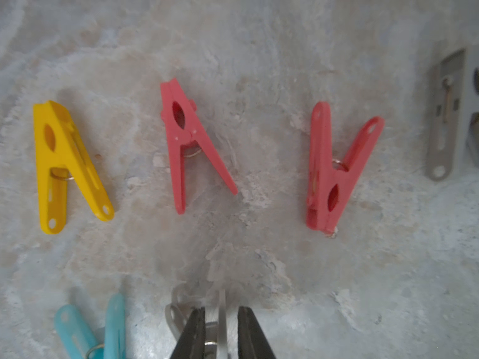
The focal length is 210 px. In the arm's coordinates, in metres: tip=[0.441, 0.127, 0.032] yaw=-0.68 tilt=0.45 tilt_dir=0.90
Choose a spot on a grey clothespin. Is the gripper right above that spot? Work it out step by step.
Grey clothespin: pixel (221, 322)
Where the gripper would land: (222, 302)
Error right in the image ≈ -0.001 m
Error up in the image ≈ -0.007 m
Image right, in the arm's axes = (cos(yaw), sin(yaw)) = (cos(-0.68), sin(-0.68)) = (0.778, -0.629)
Image up, in the arm's axes = (-sin(yaw), cos(yaw)) = (0.629, 0.778)
Move = error right × image right + error up × image up = -0.001 × (0.778, -0.629) + (-0.007) × (0.629, 0.778) = (-0.005, -0.005) m
Goal = tip + move = (0.441, 0.127) + (-0.005, -0.005) = (0.436, 0.122) m
Length of the move = √((-0.005)² + (-0.005)²) = 0.007 m
Lined up (within 0.02 m)? 0.007 < 0.02, so yes
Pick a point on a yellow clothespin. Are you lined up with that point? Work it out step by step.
Yellow clothespin: pixel (67, 168)
Where the gripper would land: (222, 302)
Error right in the image ≈ -0.074 m
Error up in the image ≈ 0.063 m
Image right, in the arm's axes = (cos(yaw), sin(yaw)) = (cos(-0.68), sin(-0.68)) = (0.778, -0.629)
Image up, in the arm's axes = (-sin(yaw), cos(yaw)) = (0.629, 0.778)
Move = error right × image right + error up × image up = -0.074 × (0.778, -0.629) + 0.063 × (0.629, 0.778) = (-0.018, 0.096) m
Goal = tip + move = (0.441, 0.127) + (-0.018, 0.096) = (0.423, 0.223) m
Length of the move = √((-0.018)² + 0.096²) = 0.098 m
Lined up (within 0.02 m)? 0.098 ≥ 0.02, so no
